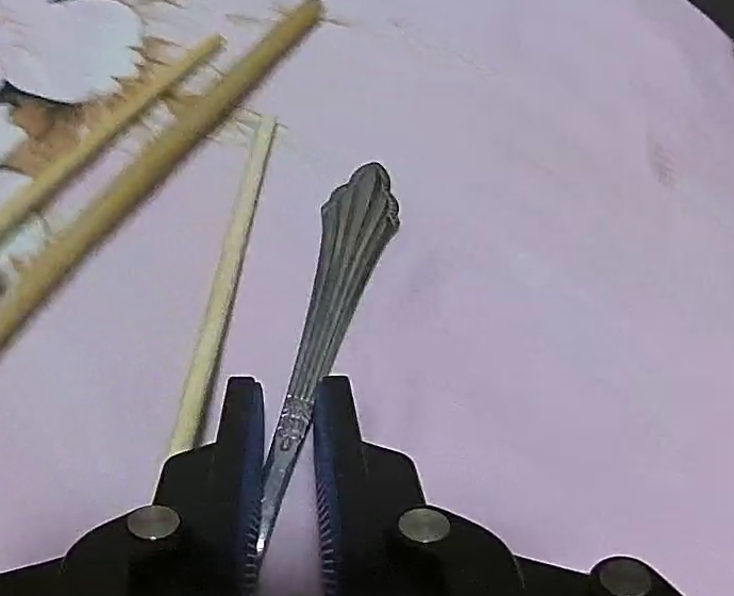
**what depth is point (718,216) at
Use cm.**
Estimated at 21.1 cm.

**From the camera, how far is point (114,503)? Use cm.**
I'd estimate 11.4 cm.

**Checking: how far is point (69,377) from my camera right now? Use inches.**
Approximately 4.9 in.

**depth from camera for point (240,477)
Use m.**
0.093 m from the camera.

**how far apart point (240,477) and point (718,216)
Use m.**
About 0.195 m, straight-line.

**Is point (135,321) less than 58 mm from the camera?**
No.

